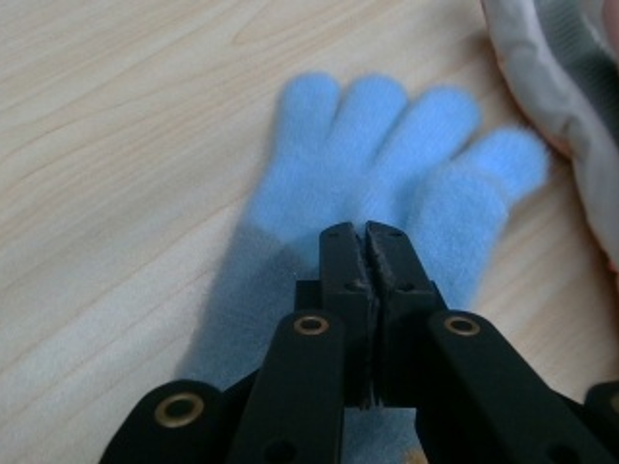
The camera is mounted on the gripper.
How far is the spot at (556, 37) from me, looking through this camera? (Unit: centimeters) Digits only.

11.5

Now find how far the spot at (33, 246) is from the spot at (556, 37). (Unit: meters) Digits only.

0.158

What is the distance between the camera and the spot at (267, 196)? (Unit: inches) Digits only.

5.0

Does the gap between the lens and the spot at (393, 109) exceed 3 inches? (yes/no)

Yes

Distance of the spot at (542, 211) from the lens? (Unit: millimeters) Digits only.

127

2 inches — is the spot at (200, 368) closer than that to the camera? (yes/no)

No

